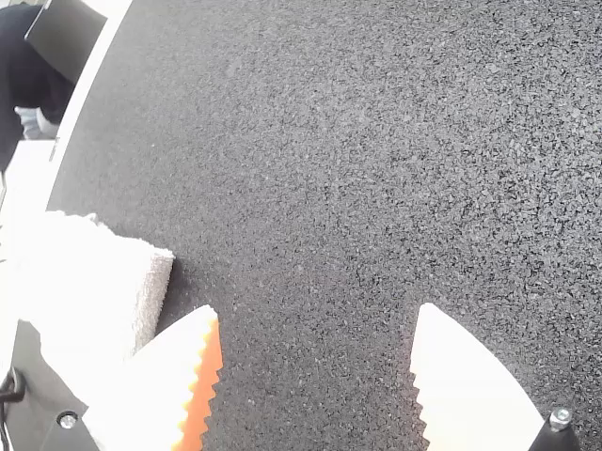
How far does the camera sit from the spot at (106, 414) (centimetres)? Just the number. 9.8
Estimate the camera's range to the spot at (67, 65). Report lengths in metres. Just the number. 1.420
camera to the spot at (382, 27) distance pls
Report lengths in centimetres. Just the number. 22.9
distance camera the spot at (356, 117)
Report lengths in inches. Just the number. 8.8
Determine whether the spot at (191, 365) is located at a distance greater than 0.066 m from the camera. yes
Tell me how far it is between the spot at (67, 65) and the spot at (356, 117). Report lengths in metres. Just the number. 1.520
